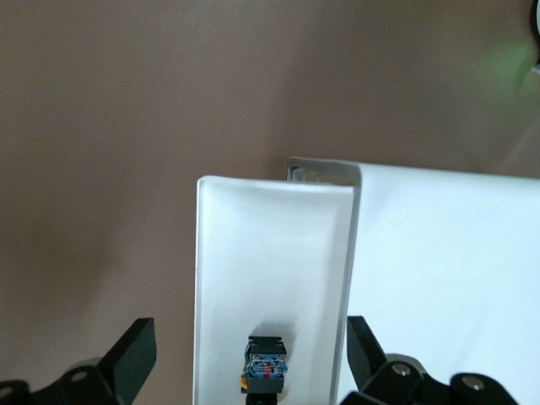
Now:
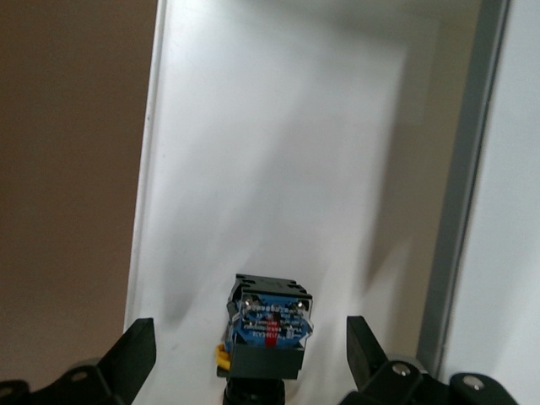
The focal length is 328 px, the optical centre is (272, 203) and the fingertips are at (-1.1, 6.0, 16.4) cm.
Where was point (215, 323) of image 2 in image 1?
[239, 362]
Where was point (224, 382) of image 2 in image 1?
[245, 395]
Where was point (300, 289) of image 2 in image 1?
[282, 347]
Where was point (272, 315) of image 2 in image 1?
[266, 363]
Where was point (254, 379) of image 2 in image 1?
[260, 393]
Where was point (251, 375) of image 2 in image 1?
[258, 392]
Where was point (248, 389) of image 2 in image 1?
[257, 398]
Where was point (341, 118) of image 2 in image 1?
[300, 255]
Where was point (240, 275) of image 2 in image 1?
[250, 337]
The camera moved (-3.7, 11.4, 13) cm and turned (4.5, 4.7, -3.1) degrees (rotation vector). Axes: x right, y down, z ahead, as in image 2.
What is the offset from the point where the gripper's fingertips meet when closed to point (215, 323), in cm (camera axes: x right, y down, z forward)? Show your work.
Match in image 1: (239, 362)
Lens distortion: small
Without the rotation = (239, 362) rotated by (-4.5, -4.7, 3.1) degrees = (200, 395)
Shift in y = 395 - 323 = 72 px
Pixels from centre = 395 - 203 = 192 px
Depth = (focal length · move down - pixels from centre · move ahead) / shift = (328 · 11.4 - 192 · 13) / 72 = (3739.2 - 2496) / 72 = 1243.2 / 72 = 17.3 cm
Right of the camera = (x - centre x) · depth / focal length = (215 - 272) · 17.3 / 328 = -3.0 cm
Down from the camera = (y - centre y) · depth / focal length = (323 - 203) · 17.3 / 328 = 6.3 cm
From the fingertips = (right, down, depth) - fingertips = (-3.0, 6.3, 17.3) - (-1.1, 6.0, 16.4) = (-1.9, 0.3, 0.9) cm
Would the fingertips close on that exact spot? maybe
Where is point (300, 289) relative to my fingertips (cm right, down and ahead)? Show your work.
Match in image 1: (282, 347)
Lens distortion: small
Without the rotation = (282, 347) rotated by (-4.5, -4.7, 3.1) degrees = (246, 379)
Shift in y = 379 - 289 = 90 px
Pixels from centre = 379 - 203 = 176 px
Depth = (focal length · move down - pixels from centre · move ahead) / shift = (328 · 11.4 - 176 · 13) / 90 = (3739.2 - 2288) / 90 = 1451.2 / 90 = 16.1 cm
Right of the camera = (x - centre x) · depth / focal length = (300 - 272) · 16.1 / 328 = 1.4 cm
Down from the camera = (y - centre y) · depth / focal length = (289 - 203) · 16.1 / 328 = 4.2 cm
From the fingertips = (right, down, depth) - fingertips = (1.4, 4.2, 16.1) - (-1.1, 6.0, 16.4) = (2.5, -1.8, -0.3) cm
Would the fingertips close on that exact spot? maybe
